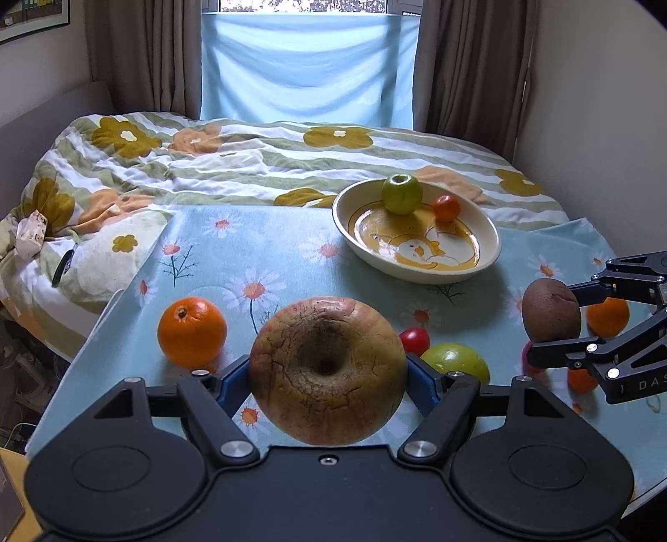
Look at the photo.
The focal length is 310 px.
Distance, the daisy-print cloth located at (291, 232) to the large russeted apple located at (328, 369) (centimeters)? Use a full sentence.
The 3D distance between the daisy-print cloth located at (291, 232) and the large russeted apple located at (328, 369) comes to 27.2 cm.
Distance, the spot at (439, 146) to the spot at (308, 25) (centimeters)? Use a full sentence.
The 3D distance between the spot at (439, 146) and the spot at (308, 25) comes to 90.9 cm.
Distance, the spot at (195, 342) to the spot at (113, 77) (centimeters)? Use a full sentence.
The 3D distance between the spot at (195, 342) and the spot at (113, 77) comes to 174.8 cm.
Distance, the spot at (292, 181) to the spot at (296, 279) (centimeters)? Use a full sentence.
The 3D distance between the spot at (292, 181) and the spot at (296, 279) comes to 63.5 cm.
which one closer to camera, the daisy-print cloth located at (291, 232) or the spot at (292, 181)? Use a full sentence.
Between the daisy-print cloth located at (291, 232) and the spot at (292, 181), the one closer to the camera is the daisy-print cloth located at (291, 232).
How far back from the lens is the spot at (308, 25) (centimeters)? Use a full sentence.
The distance between the lens and the spot at (308, 25) is 111.5 cm.
